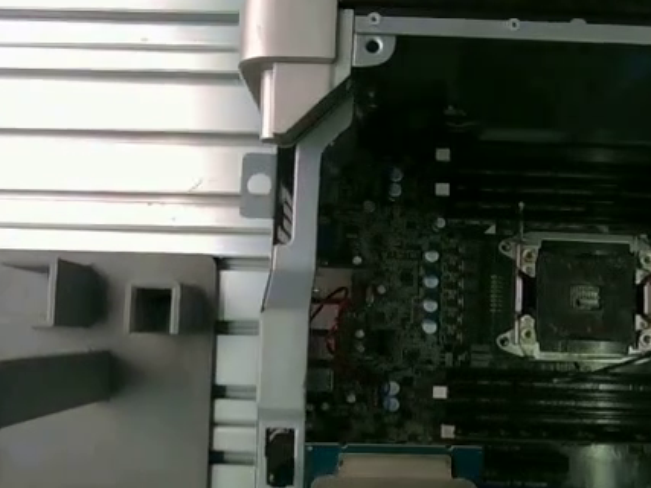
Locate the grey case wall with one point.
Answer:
(287, 214)

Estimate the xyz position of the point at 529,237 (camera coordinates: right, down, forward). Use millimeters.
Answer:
(121, -4, 353)

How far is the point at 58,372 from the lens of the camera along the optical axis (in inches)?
12.19

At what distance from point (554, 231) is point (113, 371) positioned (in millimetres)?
279

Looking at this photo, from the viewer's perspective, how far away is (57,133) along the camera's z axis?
40.1cm

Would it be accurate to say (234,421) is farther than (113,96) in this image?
No

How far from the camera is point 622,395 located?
0.338m

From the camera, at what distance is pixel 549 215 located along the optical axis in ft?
1.162

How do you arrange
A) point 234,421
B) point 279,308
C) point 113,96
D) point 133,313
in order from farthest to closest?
point 113,96 > point 234,421 > point 133,313 > point 279,308

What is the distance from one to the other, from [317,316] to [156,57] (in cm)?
20.7

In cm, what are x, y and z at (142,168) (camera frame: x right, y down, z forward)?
(-11.6, -4.8, 39.5)

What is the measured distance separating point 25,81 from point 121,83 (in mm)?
63

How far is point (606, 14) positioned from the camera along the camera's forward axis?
0.215 metres

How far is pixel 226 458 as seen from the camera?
14.54 inches

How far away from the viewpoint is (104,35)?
0.409 metres

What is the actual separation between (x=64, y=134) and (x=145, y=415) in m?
0.187

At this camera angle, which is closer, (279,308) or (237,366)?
(279,308)

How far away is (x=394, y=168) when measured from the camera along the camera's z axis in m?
0.362
